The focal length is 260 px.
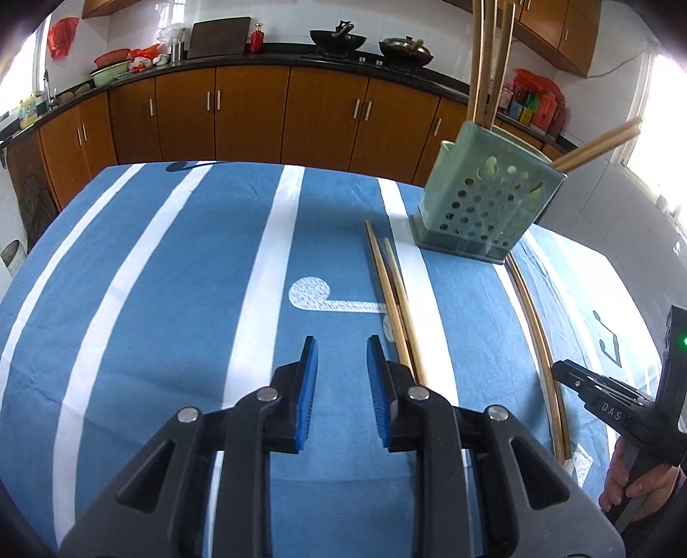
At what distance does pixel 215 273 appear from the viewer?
0.660 ft

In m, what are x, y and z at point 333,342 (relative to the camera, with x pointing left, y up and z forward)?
(0.007, -0.044, 0.183)

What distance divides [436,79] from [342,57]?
0.758m

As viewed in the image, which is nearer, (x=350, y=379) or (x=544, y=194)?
(x=350, y=379)

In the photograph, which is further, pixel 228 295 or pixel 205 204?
pixel 205 204

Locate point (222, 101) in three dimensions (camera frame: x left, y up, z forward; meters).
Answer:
(0.614, 0.911, 1.009)

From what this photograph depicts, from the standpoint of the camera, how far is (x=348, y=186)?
33.4 centimetres

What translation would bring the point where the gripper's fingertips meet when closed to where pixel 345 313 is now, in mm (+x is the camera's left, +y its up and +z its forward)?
(-2, 9, 71)

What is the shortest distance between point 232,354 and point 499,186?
27.0 centimetres

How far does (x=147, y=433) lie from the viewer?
0.108 metres

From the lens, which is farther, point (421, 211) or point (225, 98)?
point (225, 98)

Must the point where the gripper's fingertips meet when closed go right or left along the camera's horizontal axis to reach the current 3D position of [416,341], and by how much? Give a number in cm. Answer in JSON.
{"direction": "right", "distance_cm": 5.6}

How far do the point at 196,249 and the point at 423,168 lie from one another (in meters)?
1.455

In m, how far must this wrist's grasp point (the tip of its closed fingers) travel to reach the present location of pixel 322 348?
0.051

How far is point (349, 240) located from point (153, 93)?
154.3 cm

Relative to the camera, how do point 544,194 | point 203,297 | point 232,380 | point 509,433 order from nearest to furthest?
1. point 509,433
2. point 232,380
3. point 203,297
4. point 544,194

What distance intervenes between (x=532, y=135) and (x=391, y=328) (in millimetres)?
1744

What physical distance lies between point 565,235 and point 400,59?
161.4cm

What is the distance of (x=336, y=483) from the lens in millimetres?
119

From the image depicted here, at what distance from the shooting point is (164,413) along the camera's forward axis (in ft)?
0.397

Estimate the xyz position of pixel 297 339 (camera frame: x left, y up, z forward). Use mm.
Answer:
(31, -41, 179)

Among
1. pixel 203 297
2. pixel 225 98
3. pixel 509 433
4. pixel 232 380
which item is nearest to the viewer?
pixel 509 433

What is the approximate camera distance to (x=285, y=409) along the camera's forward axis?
0.073 meters

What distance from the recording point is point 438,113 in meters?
1.118

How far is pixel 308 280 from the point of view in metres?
0.216

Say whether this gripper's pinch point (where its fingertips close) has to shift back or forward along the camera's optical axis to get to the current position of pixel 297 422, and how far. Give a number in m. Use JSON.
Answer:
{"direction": "back", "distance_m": 0.062}

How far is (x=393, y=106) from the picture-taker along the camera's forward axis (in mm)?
1105
